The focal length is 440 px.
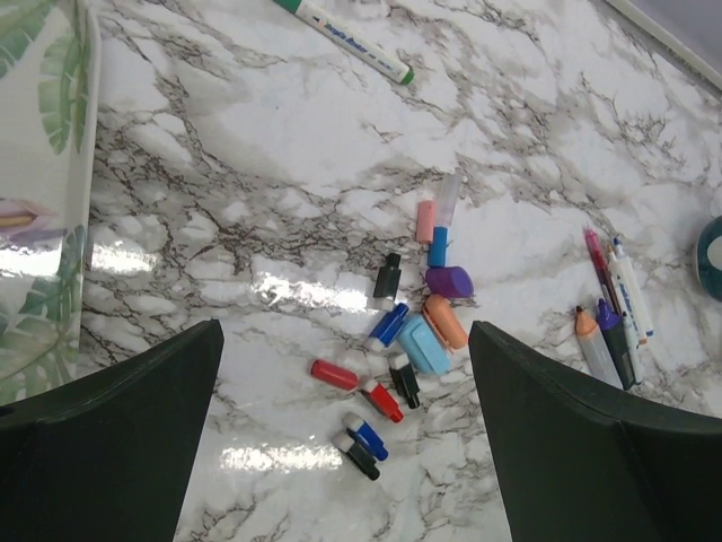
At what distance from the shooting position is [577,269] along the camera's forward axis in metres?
0.417

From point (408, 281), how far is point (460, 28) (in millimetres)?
214

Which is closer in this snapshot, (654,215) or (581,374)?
(581,374)

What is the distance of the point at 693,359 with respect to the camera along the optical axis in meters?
0.511

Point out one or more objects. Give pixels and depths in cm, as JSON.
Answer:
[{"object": "stubby purple cap", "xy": [449, 280], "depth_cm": 31.3}, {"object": "green-capped marker", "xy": [344, 42], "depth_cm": 30.6}]

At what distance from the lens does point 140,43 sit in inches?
9.74

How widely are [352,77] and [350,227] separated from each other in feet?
0.350

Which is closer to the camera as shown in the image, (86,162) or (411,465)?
(86,162)

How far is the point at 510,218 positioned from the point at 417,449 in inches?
8.04

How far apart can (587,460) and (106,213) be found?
25.0 cm

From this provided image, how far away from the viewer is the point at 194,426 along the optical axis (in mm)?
127

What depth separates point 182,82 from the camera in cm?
25.7

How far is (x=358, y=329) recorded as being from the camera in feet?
1.007

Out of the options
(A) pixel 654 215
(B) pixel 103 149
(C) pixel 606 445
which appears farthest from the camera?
(A) pixel 654 215

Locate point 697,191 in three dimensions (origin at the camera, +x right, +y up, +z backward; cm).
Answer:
(40.2, 10.2, -52.6)

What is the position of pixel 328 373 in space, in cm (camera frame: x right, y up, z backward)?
(-2.3, -6.2, -28.6)

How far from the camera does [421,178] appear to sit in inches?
13.21

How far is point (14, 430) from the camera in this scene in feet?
0.205
